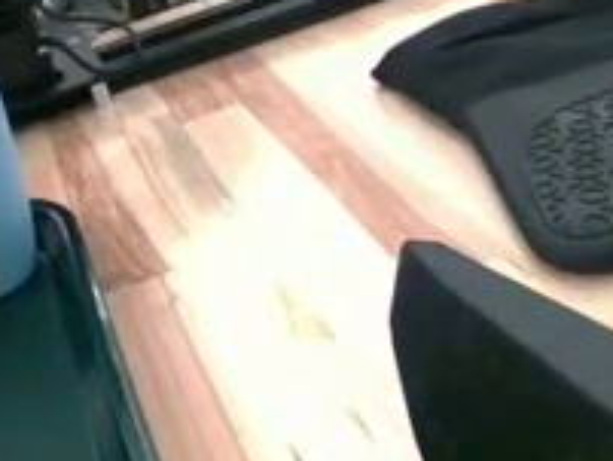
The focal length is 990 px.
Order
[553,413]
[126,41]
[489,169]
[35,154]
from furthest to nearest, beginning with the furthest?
[126,41] → [35,154] → [489,169] → [553,413]

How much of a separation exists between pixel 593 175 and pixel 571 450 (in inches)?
15.96

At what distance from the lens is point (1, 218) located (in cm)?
49.3

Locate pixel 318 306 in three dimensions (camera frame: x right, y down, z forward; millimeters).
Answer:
(3, 32, 445)

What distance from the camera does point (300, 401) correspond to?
0.39 meters

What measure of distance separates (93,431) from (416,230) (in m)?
0.18

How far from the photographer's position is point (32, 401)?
423 millimetres

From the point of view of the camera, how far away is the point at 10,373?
445 mm

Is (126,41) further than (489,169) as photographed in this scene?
Yes

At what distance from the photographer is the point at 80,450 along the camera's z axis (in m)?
0.39

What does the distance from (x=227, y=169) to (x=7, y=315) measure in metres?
0.16

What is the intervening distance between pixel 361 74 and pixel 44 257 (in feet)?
0.84

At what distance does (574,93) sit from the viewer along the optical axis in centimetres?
54.5

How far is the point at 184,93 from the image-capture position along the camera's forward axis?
0.72 metres

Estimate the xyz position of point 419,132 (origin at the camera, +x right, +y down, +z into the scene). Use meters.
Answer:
(0.060, -0.056, 0.577)

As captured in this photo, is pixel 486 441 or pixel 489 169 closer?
pixel 486 441

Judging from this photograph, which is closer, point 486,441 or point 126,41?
point 486,441

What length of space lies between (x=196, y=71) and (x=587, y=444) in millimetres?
702

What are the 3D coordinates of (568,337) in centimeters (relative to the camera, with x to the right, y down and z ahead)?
(2.1, 0.8, 8.8)

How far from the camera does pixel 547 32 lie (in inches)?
24.70

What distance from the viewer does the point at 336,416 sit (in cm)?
37.9

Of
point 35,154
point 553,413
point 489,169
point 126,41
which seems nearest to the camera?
point 553,413

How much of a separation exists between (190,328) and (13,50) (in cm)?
34.9
